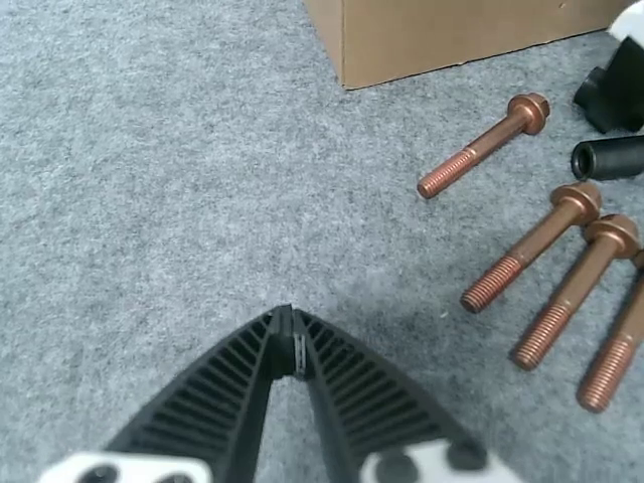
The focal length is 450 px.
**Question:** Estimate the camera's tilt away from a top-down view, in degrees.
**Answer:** 29

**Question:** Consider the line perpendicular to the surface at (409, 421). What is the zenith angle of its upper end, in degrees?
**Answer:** 44

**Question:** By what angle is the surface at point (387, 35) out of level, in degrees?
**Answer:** 89

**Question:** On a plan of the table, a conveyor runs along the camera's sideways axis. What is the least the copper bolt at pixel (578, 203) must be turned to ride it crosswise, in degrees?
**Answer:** 58

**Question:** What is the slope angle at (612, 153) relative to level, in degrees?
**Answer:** 6

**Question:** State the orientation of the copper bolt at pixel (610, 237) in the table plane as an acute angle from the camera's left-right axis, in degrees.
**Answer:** 42

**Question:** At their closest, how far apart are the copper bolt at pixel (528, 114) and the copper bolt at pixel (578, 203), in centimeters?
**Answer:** 3

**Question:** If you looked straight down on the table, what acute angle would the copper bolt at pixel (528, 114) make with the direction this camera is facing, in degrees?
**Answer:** 61

